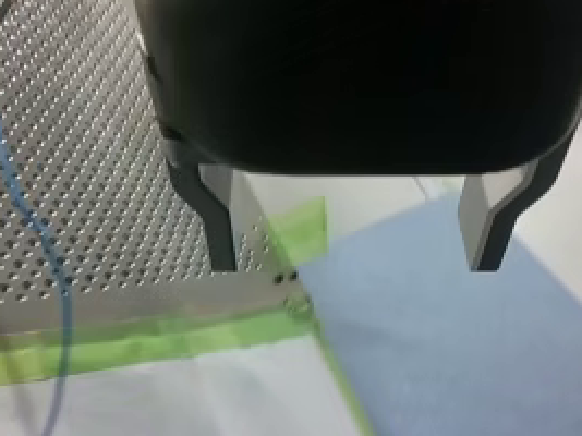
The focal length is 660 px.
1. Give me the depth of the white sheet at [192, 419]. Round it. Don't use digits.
Twenty-three inches.
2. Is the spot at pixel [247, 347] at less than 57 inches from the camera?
Yes.
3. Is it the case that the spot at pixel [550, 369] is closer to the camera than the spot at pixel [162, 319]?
No.
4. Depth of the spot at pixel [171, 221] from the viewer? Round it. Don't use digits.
Twenty-eight inches.
